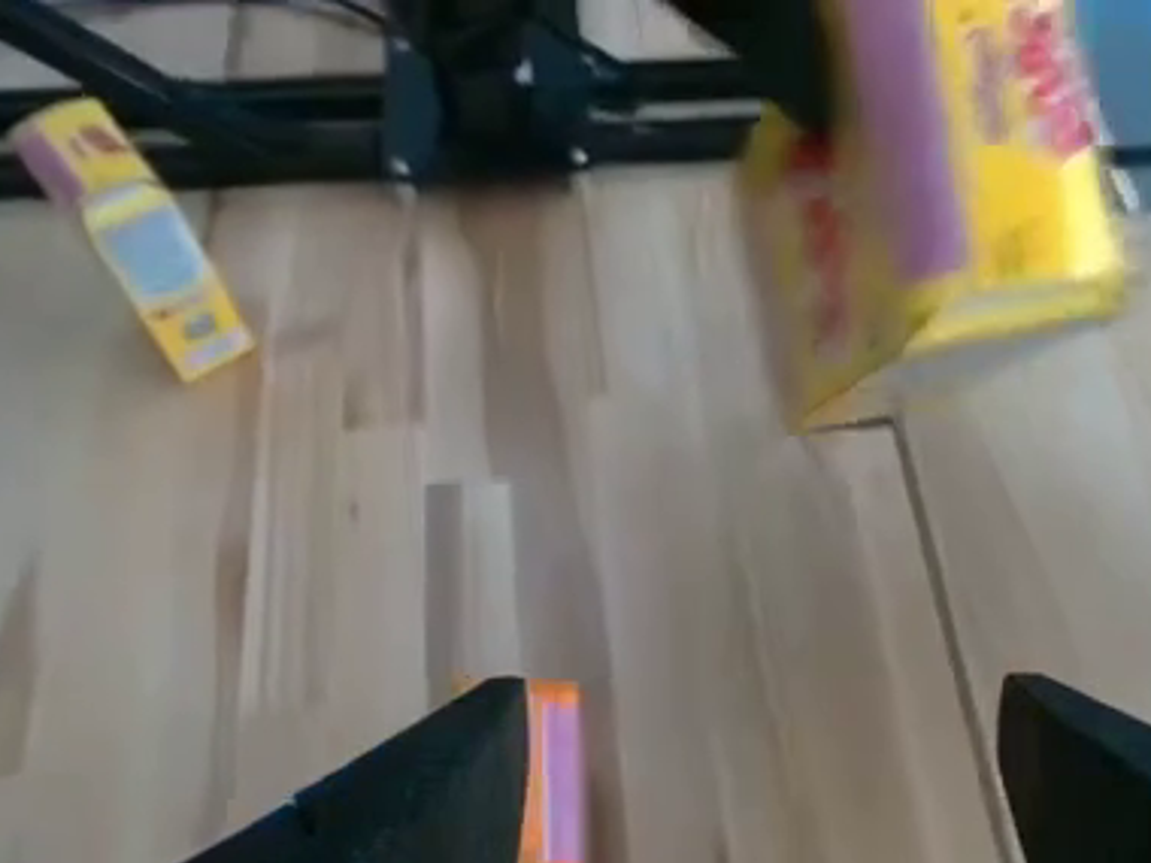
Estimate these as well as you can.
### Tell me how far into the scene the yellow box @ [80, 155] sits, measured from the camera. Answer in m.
About 0.436 metres from the camera.

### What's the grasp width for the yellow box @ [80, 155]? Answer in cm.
Maybe 4.1 centimetres.

